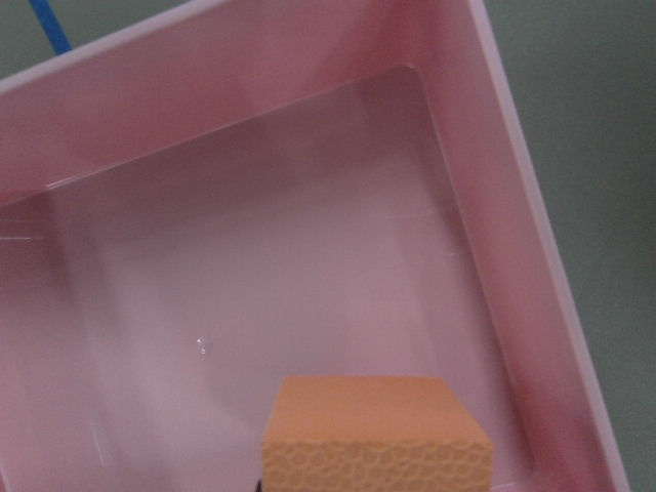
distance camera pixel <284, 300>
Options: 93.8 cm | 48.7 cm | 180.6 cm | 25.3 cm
25.3 cm
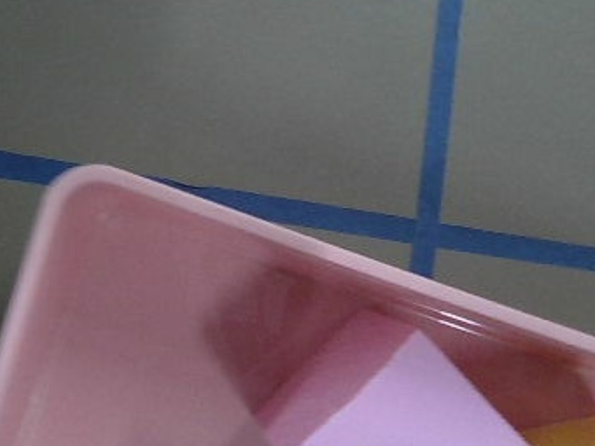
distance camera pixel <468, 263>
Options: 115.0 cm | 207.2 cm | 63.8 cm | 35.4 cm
35.4 cm
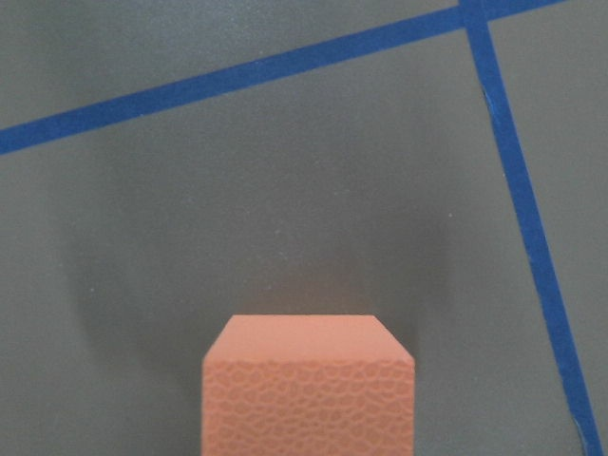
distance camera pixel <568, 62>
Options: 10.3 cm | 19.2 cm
19.2 cm
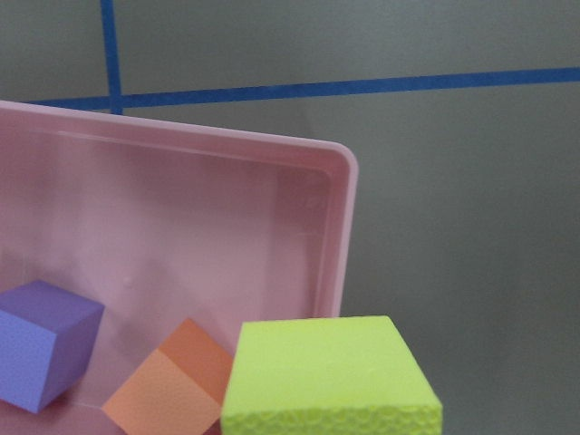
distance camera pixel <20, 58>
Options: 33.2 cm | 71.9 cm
33.2 cm
